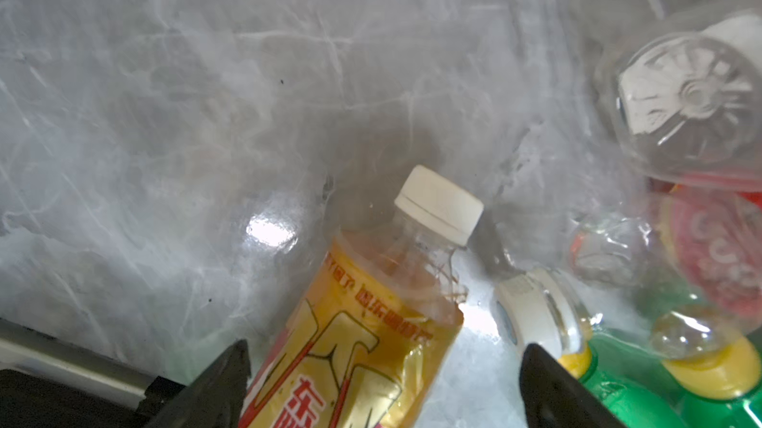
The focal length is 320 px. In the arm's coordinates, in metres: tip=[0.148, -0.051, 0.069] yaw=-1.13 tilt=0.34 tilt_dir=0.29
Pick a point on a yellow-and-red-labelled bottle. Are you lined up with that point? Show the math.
Yellow-and-red-labelled bottle: at (362, 347)
Going straight down, the gripper lands at: (379, 356)
Error right in the image ≈ -0.006 m
Error up in the image ≈ 0.002 m
Image right, in the arm's axes = (cos(yaw), sin(yaw)) = (cos(-1.13), sin(-1.13)) = (0.427, -0.904)
Image up, in the arm's axes = (-sin(yaw), cos(yaw)) = (0.904, 0.427)
Move = error right × image right + error up × image up = -0.006 × (0.427, -0.904) + 0.002 × (0.904, 0.427) = (-0.001, 0.006) m
Target = tip + move = (0.148, -0.051) + (-0.001, 0.006) = (0.147, -0.045) m
Distance to move = √((-0.001)² + 0.006²) = 0.006 m
Lined up (within 0.02 m)? 0.006 < 0.02, so yes
